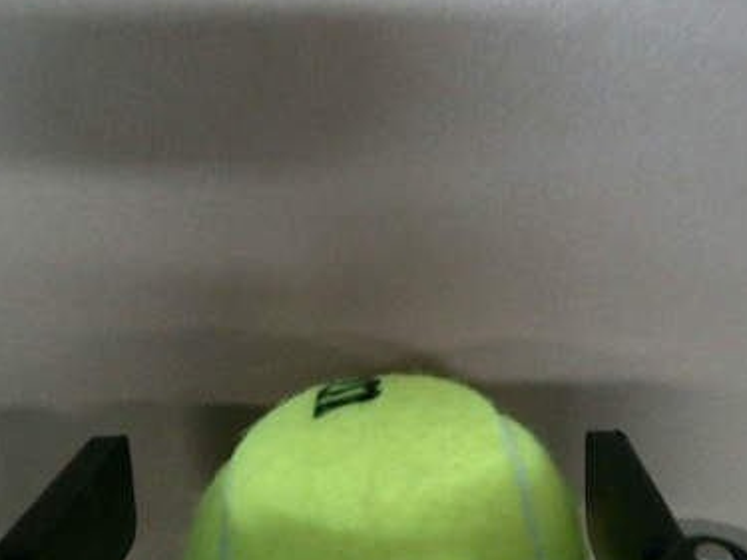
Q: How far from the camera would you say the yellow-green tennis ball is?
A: About 124mm from the camera.
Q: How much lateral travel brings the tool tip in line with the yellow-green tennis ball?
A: It's 7mm to the right.
